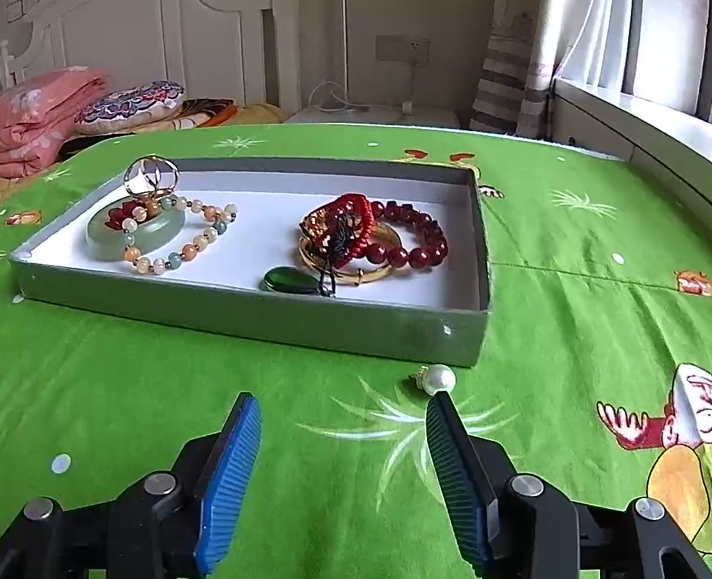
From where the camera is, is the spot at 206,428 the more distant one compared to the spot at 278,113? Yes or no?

No

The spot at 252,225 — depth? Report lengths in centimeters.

29.2 cm

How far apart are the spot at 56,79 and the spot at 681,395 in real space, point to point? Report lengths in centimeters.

178.5 cm

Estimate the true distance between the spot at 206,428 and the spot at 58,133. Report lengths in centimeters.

149.6 cm

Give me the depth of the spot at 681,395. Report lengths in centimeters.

16.1 cm

